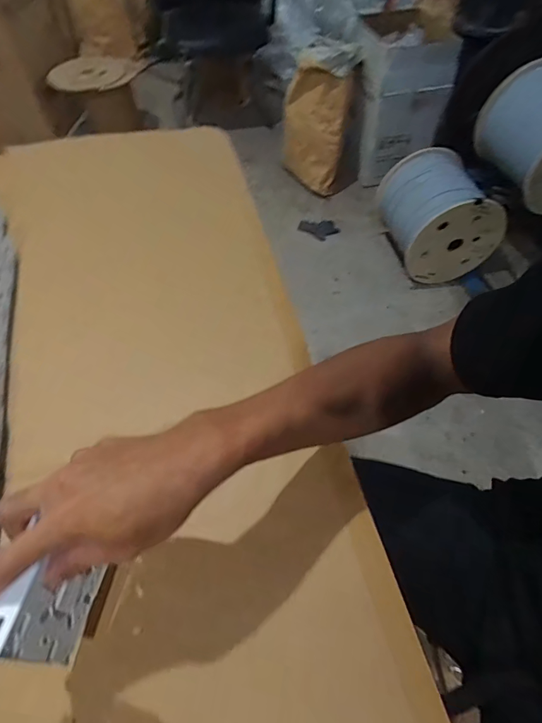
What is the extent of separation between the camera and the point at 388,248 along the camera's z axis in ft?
5.553

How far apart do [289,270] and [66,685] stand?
1.353 m

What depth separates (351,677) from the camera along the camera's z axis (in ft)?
1.081

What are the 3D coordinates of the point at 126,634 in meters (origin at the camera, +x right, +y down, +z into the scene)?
(-0.118, 0.221, 0.342)

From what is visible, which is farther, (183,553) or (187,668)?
(183,553)

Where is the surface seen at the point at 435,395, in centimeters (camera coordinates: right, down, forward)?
(15.3, 3.2, 39.2)

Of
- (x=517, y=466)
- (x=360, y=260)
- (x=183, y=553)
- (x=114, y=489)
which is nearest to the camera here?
(x=114, y=489)

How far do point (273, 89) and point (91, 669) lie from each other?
9.292ft

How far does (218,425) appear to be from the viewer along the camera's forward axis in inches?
11.38

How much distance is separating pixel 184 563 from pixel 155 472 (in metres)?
0.151

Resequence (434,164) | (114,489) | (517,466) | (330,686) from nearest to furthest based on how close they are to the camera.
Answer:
(114,489)
(330,686)
(517,466)
(434,164)

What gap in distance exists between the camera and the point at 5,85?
1.659 m

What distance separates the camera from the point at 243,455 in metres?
0.282

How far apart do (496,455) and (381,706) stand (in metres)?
0.988

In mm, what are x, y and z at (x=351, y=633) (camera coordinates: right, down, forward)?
(66, 221, 343)

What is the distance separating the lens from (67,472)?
265mm

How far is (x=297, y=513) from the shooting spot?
15.37 inches

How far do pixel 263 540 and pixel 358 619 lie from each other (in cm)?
9.9

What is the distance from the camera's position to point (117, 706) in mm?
317

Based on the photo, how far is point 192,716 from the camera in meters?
0.316

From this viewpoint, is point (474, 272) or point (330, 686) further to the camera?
point (474, 272)

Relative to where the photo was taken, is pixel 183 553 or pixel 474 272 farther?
pixel 474 272

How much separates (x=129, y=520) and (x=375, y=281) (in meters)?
1.472
